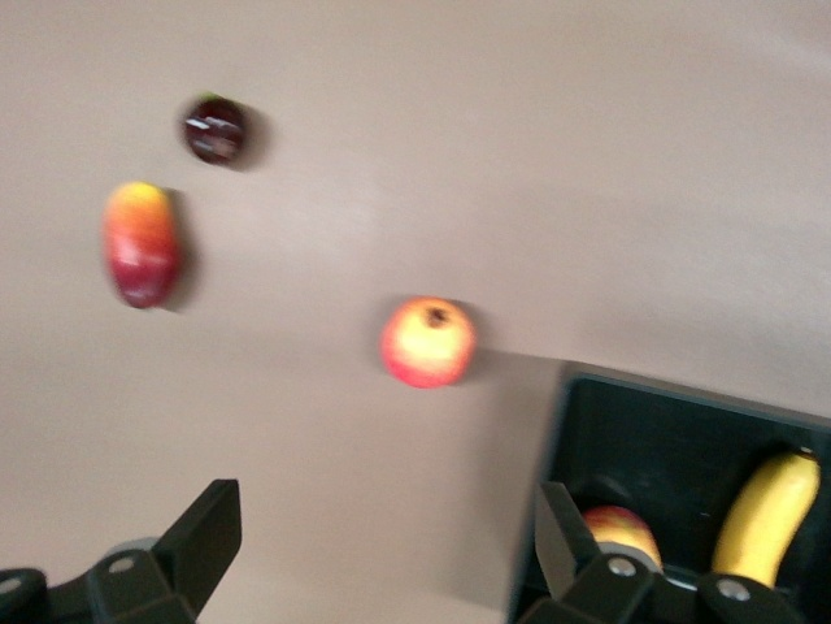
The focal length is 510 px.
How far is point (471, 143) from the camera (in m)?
0.449
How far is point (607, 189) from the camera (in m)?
0.431
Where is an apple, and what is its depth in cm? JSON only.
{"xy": [429, 338], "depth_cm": 40.1}
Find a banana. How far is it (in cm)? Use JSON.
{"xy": [774, 501], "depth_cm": 39.7}
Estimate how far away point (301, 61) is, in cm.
47.1
